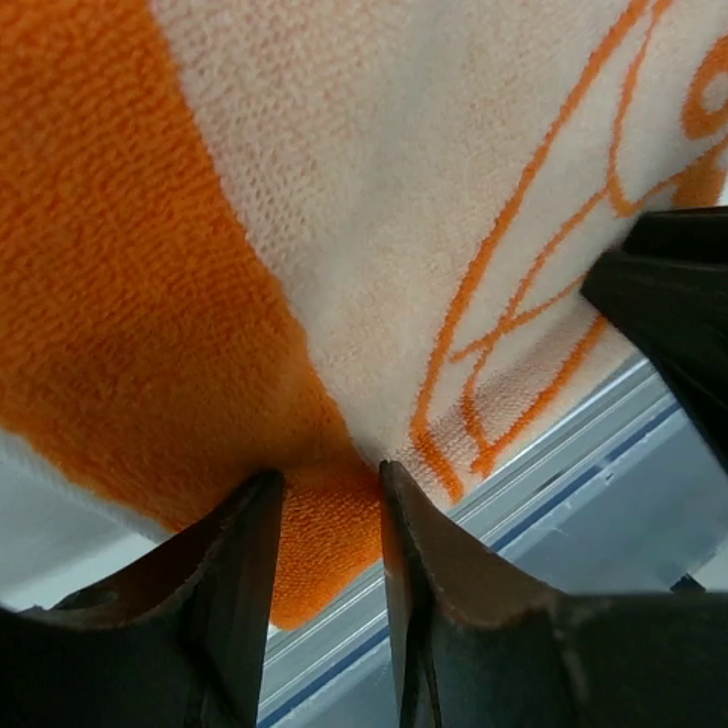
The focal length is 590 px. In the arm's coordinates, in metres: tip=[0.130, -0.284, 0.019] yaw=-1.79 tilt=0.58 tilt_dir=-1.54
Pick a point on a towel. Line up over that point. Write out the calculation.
Towel: pixel (196, 243)
Spot straight below the gripper: (330, 466)
Error right in the image ~ -0.024 m
Error up in the image ~ 0.072 m
Image right, in the arm's axes = (cos(yaw), sin(yaw)) = (cos(-1.79), sin(-1.79)) = (-0.217, -0.976)
Image up, in the arm's axes = (-sin(yaw), cos(yaw)) = (0.976, -0.217)
Move = error right * image right + error up * image up = -0.024 * (-0.217, -0.976) + 0.072 * (0.976, -0.217) = (0.075, 0.008) m
Target = tip + move = (0.130, -0.284) + (0.075, 0.008) = (0.205, -0.276) m
Length of the move = sqrt(0.075**2 + 0.008**2) = 0.075 m
Lined up before moving (within 0.02 m)? 0.075 >= 0.02, so no
